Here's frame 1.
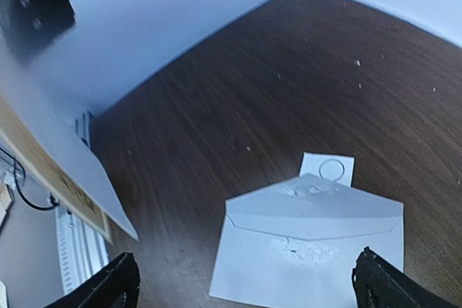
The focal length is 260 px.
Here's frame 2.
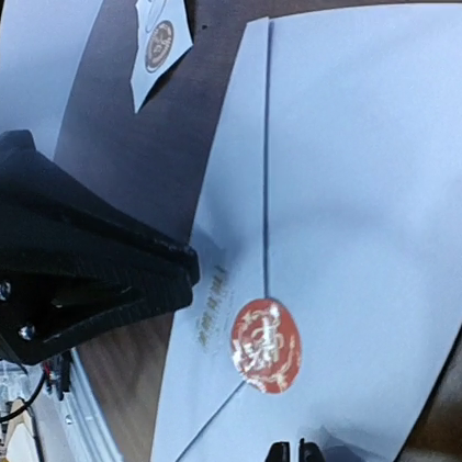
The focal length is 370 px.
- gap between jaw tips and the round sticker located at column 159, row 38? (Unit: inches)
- It's 8.8in.
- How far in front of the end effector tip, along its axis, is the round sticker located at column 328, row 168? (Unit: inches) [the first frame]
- About 8.5in along the axis.
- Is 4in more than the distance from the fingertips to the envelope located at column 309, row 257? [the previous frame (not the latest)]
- No.
